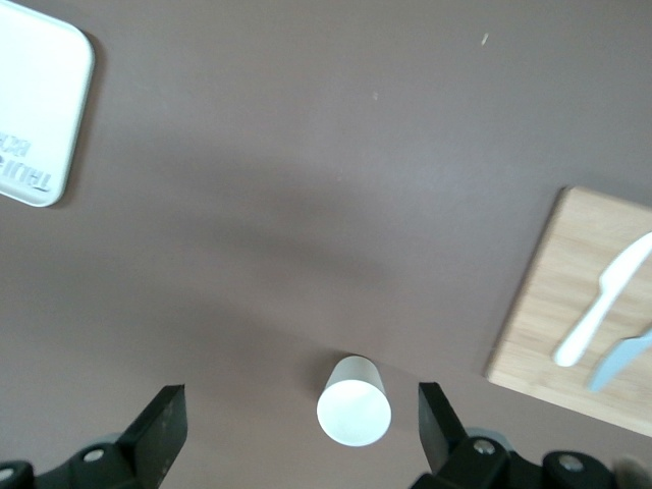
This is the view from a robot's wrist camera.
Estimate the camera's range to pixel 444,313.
18.4 in.
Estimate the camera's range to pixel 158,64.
17.9 in.
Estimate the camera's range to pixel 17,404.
21.9 in.
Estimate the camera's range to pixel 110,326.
20.4 in.
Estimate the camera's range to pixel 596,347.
17.4 in.
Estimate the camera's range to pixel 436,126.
17.1 in.
